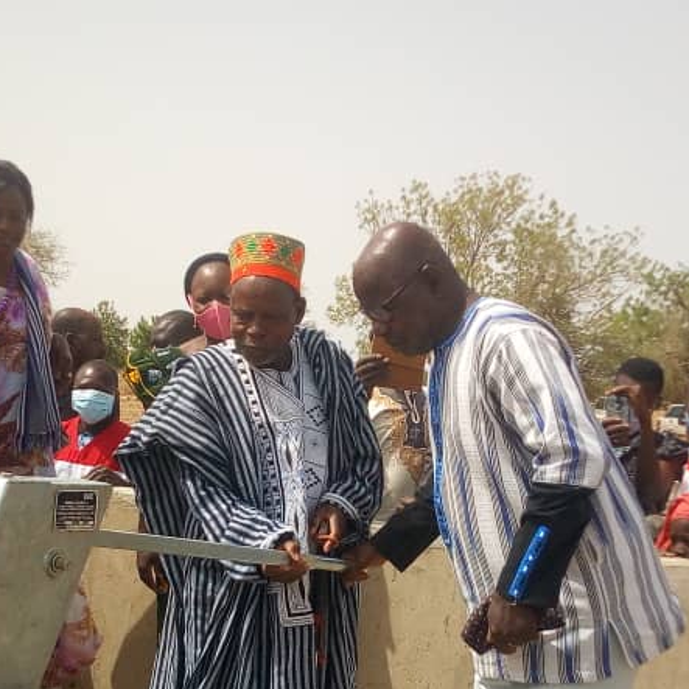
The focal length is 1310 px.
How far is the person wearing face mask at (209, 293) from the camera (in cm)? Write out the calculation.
Endpoints: (207, 253), (207, 346)
Actual span ≈ 39.9 cm
Span in pixels = 346 - 253 = 93 px
Depth = focal length · actual span / span in pixels = 1310 · 39.9 / 93 = 562.0 cm
